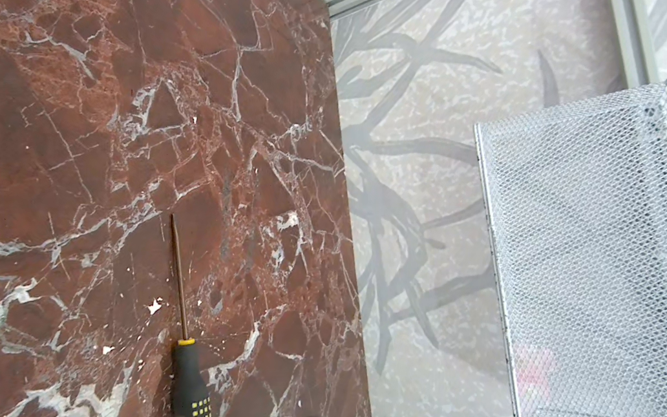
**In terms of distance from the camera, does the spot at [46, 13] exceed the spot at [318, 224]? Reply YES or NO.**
NO

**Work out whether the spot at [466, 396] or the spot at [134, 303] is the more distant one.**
The spot at [466, 396]

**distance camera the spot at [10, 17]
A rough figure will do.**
240 mm

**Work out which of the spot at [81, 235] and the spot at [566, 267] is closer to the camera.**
The spot at [81, 235]

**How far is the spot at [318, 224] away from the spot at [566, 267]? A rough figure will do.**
300 mm

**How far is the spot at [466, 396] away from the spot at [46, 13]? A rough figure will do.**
681 mm

